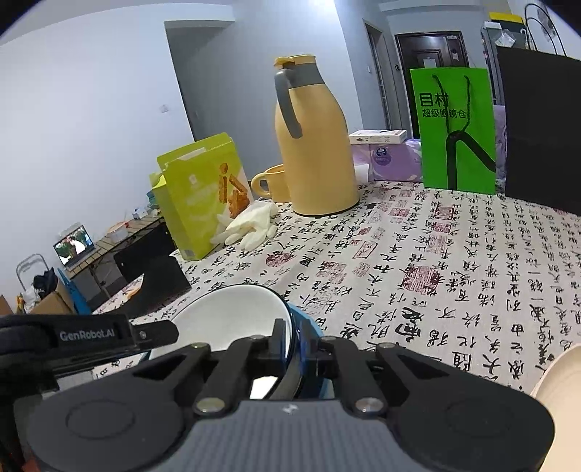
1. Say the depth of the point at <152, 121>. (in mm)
2114 millimeters
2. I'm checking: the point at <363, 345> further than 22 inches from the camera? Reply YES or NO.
NO
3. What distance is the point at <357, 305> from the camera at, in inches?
11.6 inches
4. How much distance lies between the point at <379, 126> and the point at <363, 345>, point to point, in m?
3.394 meters
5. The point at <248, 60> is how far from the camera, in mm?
2687 millimeters
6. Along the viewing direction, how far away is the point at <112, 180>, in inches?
76.8 inches
